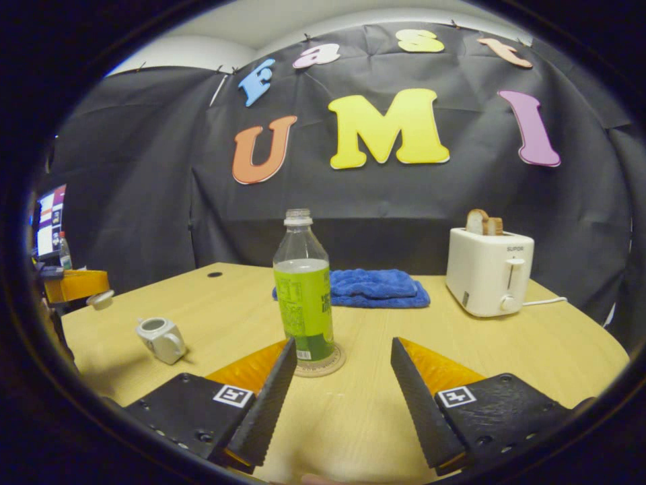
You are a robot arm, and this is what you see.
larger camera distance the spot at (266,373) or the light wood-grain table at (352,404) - The light wood-grain table at (352,404).
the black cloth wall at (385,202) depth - 57.7 cm.
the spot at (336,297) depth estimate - 45.6 cm.
